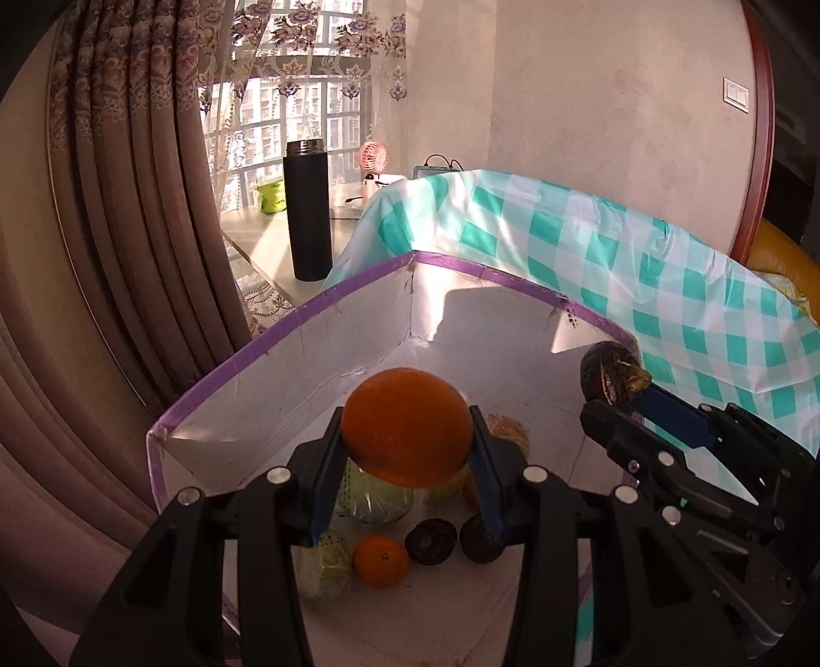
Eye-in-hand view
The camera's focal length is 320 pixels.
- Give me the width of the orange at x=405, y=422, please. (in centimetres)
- roughly 4.3 cm
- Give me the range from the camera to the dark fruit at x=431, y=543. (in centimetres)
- roughly 19.2 cm
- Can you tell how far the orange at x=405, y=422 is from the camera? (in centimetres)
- roughly 9.1 cm
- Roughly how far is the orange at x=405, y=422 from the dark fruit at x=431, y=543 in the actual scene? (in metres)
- roughly 0.160 m
